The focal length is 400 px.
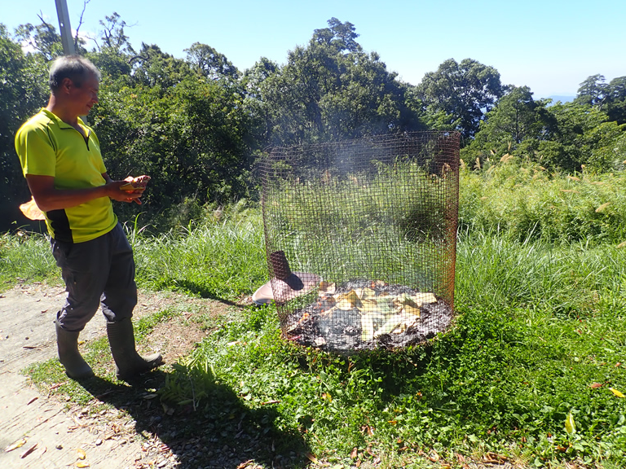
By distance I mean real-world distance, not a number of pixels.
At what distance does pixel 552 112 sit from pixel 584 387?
2906 centimetres

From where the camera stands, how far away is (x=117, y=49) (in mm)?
22055

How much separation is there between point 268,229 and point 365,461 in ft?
6.49

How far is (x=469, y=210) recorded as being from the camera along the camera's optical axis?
583cm

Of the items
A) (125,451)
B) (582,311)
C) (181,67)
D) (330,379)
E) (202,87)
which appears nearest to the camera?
(125,451)

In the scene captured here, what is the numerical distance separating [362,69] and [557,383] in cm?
2062

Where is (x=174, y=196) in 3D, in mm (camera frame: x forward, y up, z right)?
(13009, 1244, -4564)

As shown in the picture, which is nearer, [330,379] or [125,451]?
[125,451]

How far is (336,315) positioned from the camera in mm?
2913

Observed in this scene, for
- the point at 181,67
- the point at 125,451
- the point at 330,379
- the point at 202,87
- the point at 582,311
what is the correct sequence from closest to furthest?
the point at 125,451 → the point at 330,379 → the point at 582,311 → the point at 202,87 → the point at 181,67

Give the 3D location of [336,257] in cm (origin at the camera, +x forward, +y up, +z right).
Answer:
(391, -23, 23)

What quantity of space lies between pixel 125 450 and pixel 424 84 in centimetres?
4233

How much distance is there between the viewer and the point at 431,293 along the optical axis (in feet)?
10.0

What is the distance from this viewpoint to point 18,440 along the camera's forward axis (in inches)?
86.2

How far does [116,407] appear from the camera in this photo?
2409mm

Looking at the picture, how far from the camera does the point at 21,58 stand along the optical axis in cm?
980

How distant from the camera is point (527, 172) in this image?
7.26m

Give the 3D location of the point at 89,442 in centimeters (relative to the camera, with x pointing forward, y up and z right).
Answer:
(216, -113, -122)

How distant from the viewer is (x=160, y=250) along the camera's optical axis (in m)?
5.21

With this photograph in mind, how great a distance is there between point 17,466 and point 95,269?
1.04m

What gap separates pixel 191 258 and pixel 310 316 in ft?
8.18

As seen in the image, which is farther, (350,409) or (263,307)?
(263,307)
